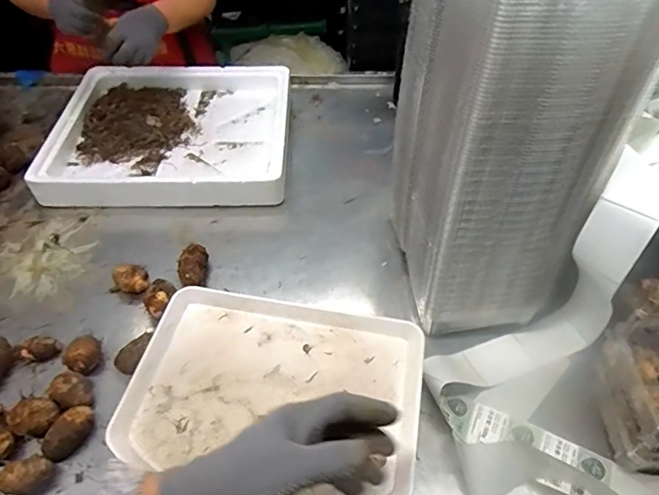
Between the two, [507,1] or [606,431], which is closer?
[507,1]

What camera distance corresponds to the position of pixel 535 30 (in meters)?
0.38

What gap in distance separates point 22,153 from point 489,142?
0.97 meters

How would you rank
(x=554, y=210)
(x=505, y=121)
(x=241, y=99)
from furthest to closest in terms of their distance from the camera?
(x=241, y=99)
(x=554, y=210)
(x=505, y=121)

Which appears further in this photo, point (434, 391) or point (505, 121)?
point (434, 391)

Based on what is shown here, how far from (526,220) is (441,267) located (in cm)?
11.1

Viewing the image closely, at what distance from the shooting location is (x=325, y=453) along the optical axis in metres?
0.32

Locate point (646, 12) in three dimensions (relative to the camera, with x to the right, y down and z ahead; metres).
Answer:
(0.248, -0.184, 0.378)

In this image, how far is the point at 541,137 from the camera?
455 mm

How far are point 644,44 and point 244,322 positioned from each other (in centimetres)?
47.4

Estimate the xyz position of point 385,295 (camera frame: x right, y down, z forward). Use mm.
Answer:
(87, 73, 742)

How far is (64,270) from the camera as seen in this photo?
801 mm

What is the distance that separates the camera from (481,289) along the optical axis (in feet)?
2.00

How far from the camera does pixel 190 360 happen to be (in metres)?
0.54

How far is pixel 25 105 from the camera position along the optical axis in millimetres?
1208

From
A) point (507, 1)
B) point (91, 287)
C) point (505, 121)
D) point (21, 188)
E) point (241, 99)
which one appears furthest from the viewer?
point (241, 99)

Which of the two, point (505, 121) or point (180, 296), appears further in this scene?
point (180, 296)

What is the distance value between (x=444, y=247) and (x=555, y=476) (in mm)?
294

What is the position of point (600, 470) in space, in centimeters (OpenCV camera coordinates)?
(31.5, 25.9, 56.1)

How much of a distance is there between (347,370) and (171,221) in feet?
1.62

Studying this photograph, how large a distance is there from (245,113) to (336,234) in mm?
414

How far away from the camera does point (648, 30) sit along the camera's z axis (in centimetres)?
39.1

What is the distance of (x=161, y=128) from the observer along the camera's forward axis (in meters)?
1.00
